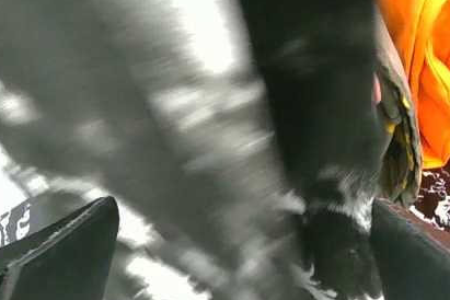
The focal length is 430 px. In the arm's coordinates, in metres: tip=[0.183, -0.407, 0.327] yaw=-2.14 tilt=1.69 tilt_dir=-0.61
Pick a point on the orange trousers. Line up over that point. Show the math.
Orange trousers: at (436, 55)
Where the gripper would land: below the image
Offset right in the image ≈ 0.152 m
Offset up in the image ≈ 0.287 m
Image right, in the arm's axes = (cos(yaw), sin(yaw)) = (cos(-2.14), sin(-2.14)) = (-0.539, -0.842)
Image up, in the arm's axes = (-sin(yaw), cos(yaw)) = (0.842, -0.539)
Move = offset right · image right + offset up · image up = 0.152 · (-0.539, -0.842) + 0.287 · (0.842, -0.539) = (0.160, -0.283) m
New position = tip + move = (0.183, -0.407) + (0.160, -0.283) = (0.343, -0.690) m
Distance to move = √(0.160² + (-0.283)²) = 0.325 m
Lined up already (within 0.02 m)? 0.325 ≥ 0.02, so no
